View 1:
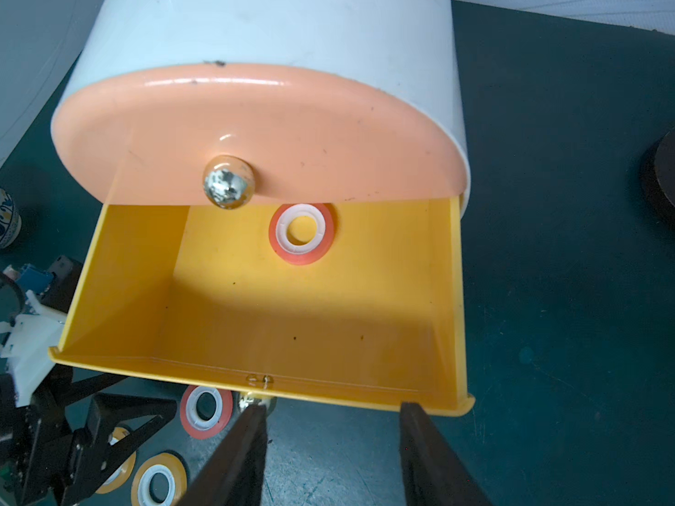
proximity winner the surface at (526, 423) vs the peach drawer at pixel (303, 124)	the peach drawer at pixel (303, 124)
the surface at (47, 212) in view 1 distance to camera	16 inches
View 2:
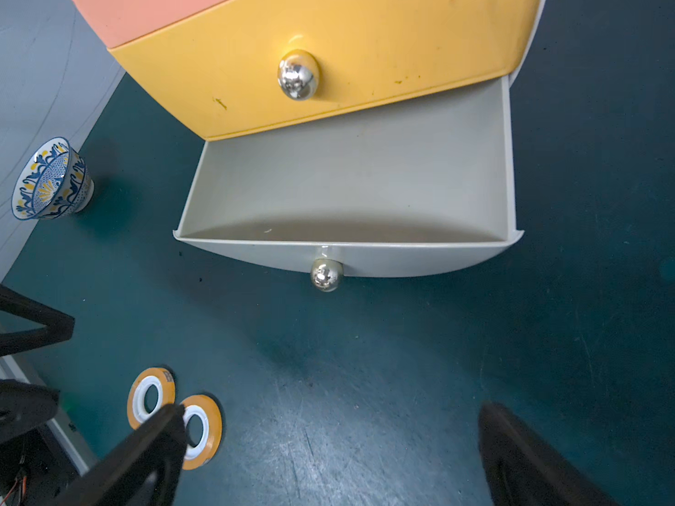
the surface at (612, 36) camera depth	10 inches
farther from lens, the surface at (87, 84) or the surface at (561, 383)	the surface at (87, 84)
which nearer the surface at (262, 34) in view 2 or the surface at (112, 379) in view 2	the surface at (262, 34) in view 2
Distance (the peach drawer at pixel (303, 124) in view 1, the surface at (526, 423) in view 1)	12 inches
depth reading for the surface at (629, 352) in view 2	8 inches
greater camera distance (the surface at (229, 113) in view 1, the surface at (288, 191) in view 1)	the surface at (288, 191) in view 1
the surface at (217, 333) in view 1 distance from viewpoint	10 inches
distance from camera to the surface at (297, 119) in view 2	8 inches
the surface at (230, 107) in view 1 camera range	4 inches
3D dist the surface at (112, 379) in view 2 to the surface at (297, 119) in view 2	13 inches
